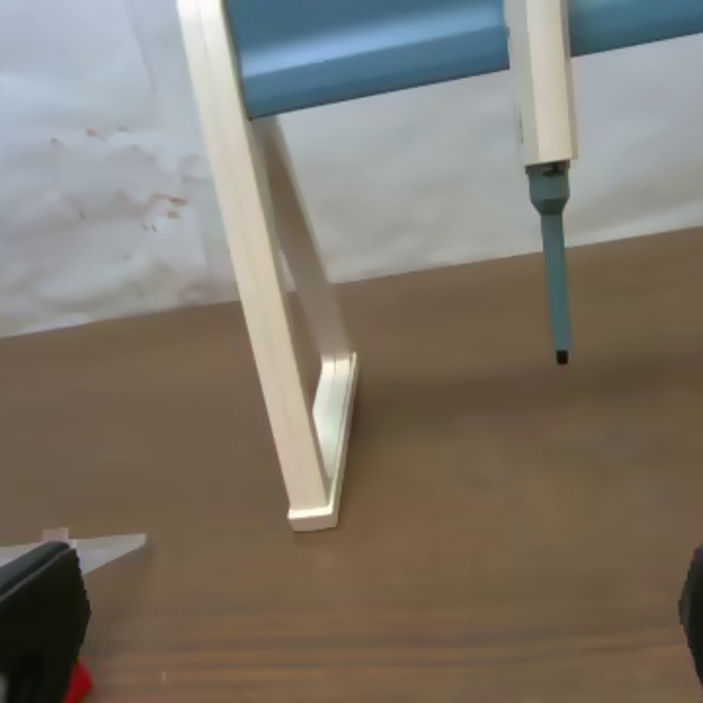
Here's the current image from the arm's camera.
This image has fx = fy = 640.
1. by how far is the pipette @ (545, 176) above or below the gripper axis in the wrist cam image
up: 1.4 centimeters
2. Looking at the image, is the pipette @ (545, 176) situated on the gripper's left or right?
right
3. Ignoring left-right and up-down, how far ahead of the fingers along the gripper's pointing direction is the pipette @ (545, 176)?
approx. 20.9 centimeters
